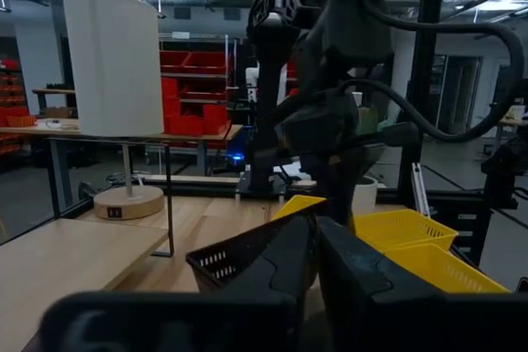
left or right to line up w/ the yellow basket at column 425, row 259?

right

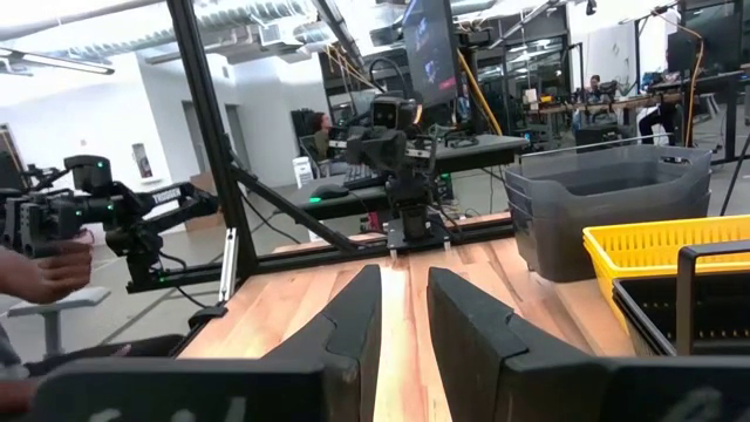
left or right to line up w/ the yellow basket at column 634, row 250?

right

